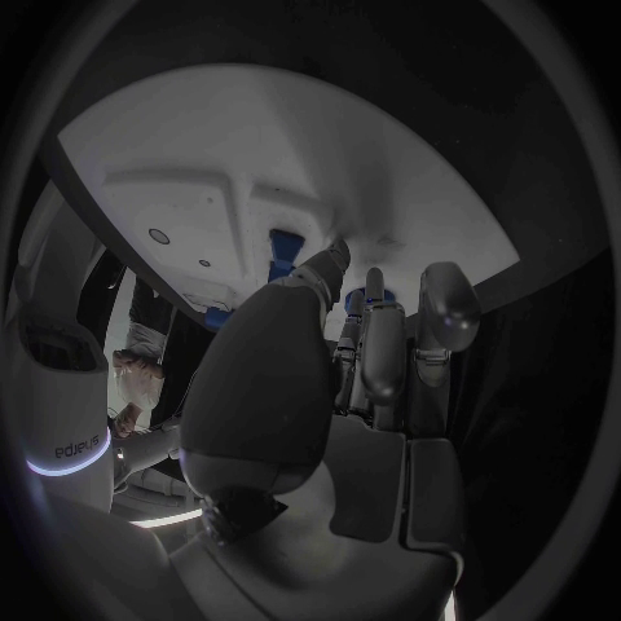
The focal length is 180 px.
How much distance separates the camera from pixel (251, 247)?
Pixel (251, 247) has a depth from the camera of 146 mm.

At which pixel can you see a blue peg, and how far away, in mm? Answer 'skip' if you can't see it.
(282, 252), 110 mm

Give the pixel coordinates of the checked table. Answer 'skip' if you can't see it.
skip

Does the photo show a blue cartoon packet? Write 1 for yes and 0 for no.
0

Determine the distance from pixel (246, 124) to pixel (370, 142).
Pixel (246, 124) and pixel (370, 142) are 58 mm apart.

